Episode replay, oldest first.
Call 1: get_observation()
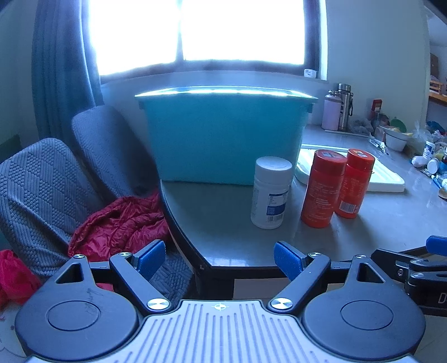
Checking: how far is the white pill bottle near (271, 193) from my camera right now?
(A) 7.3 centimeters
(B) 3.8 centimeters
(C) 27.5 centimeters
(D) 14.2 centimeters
(C)
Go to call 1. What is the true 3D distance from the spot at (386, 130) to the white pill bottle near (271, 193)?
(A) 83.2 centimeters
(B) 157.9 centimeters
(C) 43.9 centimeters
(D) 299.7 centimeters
(A)
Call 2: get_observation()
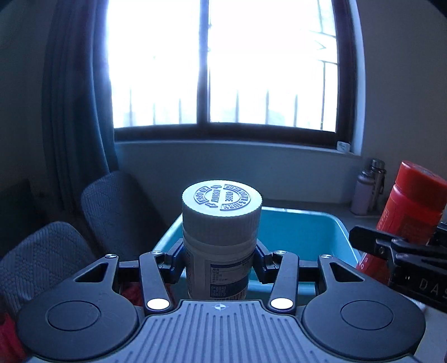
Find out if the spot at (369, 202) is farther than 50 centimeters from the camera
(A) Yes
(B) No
(A)
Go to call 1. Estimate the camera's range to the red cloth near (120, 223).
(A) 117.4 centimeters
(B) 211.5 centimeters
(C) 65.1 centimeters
(C)
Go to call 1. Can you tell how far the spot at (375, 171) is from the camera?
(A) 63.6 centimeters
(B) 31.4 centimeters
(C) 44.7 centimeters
(C)
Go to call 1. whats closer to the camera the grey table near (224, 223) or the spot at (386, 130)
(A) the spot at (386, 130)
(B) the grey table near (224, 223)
(B)
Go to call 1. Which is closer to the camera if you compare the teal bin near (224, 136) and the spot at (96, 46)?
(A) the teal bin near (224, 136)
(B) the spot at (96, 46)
(A)
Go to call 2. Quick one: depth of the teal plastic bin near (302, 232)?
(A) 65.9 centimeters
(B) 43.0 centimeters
(B)
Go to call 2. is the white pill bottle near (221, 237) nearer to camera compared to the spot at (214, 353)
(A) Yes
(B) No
(B)
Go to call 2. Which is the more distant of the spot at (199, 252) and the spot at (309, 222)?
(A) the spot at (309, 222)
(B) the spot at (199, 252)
(A)
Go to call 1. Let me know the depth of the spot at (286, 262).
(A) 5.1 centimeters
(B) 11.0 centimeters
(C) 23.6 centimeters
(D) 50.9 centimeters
(B)
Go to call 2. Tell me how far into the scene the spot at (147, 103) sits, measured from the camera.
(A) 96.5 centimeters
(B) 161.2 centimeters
(A)
